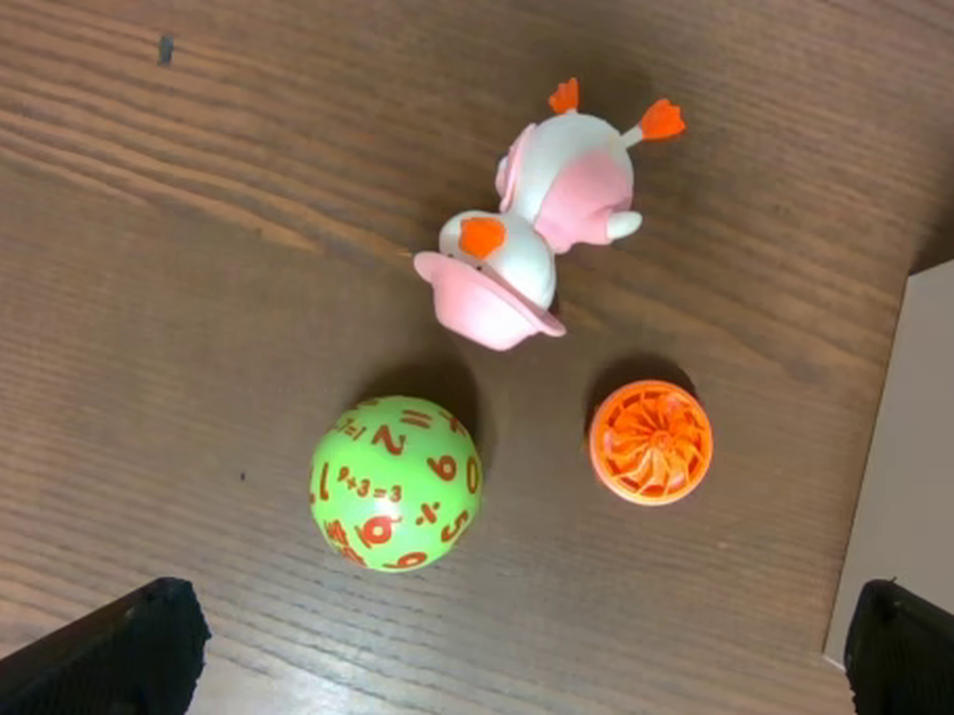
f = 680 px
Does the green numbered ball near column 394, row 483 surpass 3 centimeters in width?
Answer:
Yes.
